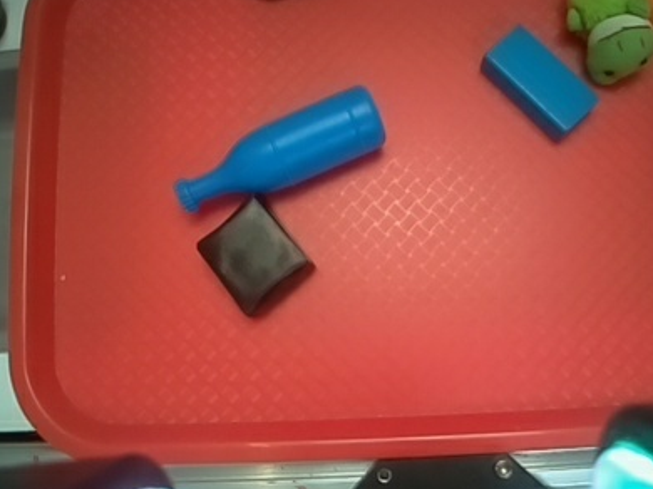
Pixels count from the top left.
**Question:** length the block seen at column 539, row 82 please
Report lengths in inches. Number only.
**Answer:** 2.4

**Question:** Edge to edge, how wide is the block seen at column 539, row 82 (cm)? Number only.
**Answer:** 3.4

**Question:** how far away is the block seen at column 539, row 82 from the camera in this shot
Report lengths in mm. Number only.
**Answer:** 294

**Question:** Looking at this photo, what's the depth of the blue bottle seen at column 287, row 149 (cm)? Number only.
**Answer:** 27.7

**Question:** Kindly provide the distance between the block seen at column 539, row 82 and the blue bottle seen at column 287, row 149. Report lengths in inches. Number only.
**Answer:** 5.5

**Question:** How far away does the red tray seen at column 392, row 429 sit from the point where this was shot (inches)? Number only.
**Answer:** 11.1

